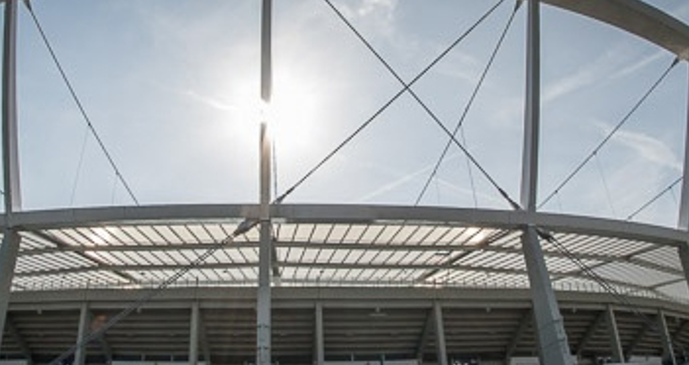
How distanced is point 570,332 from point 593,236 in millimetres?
18813

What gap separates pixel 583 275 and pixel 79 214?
104 ft

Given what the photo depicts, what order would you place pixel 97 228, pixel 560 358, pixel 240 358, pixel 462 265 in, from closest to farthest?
pixel 560 358 < pixel 97 228 < pixel 462 265 < pixel 240 358

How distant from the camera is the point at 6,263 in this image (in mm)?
27319

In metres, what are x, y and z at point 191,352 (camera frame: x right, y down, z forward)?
(-9.52, 10.71, 40.37)

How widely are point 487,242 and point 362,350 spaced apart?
17.5 metres

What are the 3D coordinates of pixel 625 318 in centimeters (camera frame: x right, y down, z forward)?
(2117, 1029, 4699)

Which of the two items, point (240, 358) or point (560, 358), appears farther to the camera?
point (240, 358)

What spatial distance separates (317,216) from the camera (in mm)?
26852

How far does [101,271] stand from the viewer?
4070 centimetres

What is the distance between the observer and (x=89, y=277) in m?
43.7

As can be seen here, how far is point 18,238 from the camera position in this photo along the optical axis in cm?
2805

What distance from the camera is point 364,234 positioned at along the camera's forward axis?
106 feet

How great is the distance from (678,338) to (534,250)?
3312 cm

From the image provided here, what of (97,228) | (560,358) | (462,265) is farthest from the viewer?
(462,265)

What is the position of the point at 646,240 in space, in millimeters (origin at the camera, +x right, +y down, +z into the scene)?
(14660, 2826, 30360)

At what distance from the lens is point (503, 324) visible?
4543cm

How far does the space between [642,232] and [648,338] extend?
2532cm

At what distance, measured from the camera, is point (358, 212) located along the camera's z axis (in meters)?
26.8

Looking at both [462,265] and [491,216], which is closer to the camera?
[491,216]

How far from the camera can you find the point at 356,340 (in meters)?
44.9

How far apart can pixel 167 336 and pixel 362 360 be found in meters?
13.7
